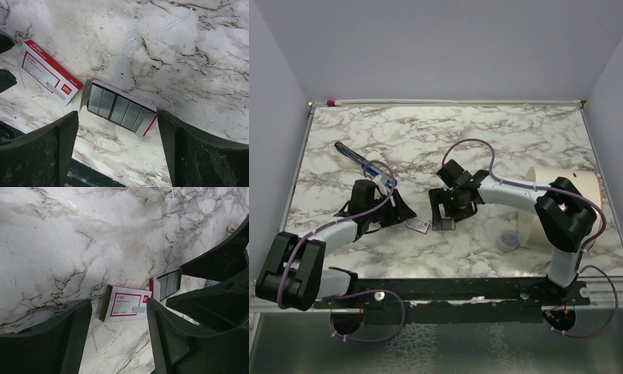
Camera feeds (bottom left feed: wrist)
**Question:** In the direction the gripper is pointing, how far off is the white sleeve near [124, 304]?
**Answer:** 10 millimetres

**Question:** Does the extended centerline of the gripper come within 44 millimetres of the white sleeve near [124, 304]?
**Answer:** yes

